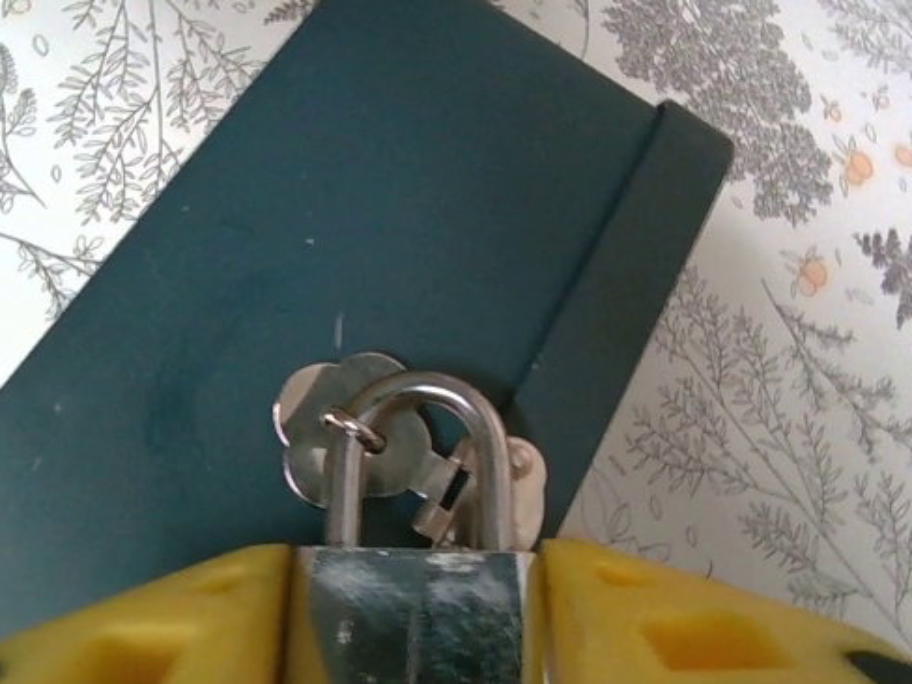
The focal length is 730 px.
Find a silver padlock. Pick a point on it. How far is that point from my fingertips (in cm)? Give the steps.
Where the fingertips would meet: at (416, 576), depth ≈ 9.3 cm
Silver padlock: at (408, 630), depth ≈ 7.8 cm
Ahead = object depth − fingertip depth = 7.8 − 9.3 = -1.5 cm
Right of the fingertips ≈ -0.1 cm
Down from the fingertips ≈ 0.0 cm
Distance = √(ahead² + right² + down²) = √((-1.5)² + (-0.1)² + 0.0²) = 1.5 cm
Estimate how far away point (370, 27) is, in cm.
12.5
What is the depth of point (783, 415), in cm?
26.4
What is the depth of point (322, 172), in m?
0.12
